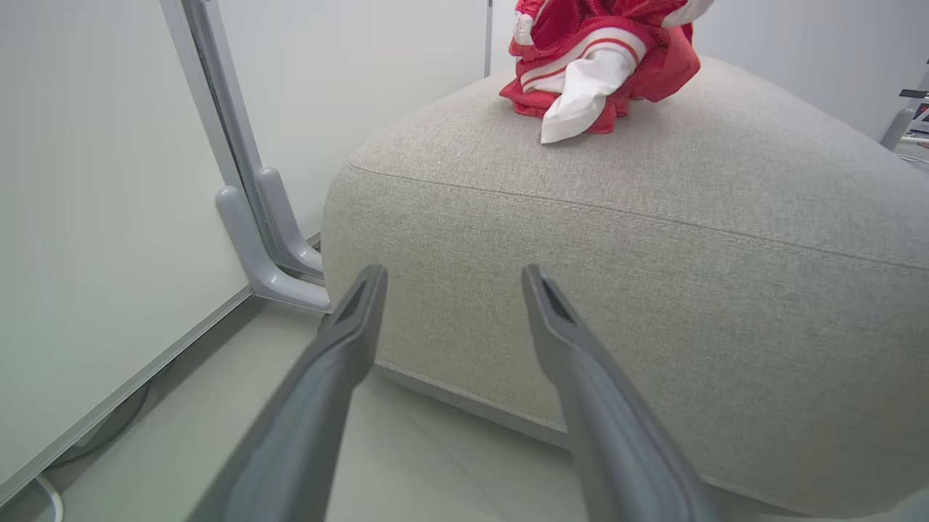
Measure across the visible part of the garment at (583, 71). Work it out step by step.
Actual size ≈ 15.2 cm
Edges: (516, 71), (697, 71)
Size in the image = 697 − 516 = 181 px
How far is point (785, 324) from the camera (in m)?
0.209
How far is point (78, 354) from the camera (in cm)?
37.1
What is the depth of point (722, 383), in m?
0.237
